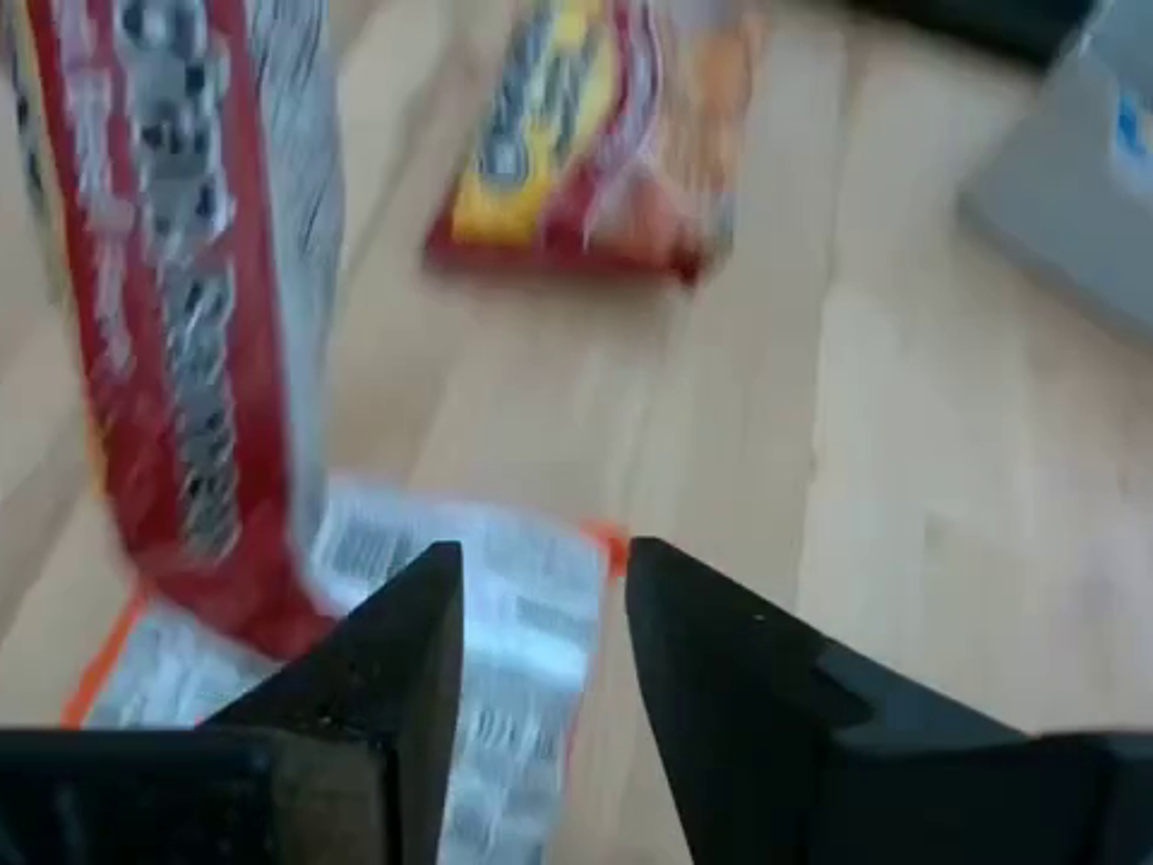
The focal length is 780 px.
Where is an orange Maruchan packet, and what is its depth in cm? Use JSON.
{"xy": [594, 191], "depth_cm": 29.0}
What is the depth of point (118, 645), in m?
0.219
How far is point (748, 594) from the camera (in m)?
0.086
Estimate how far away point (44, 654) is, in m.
0.221
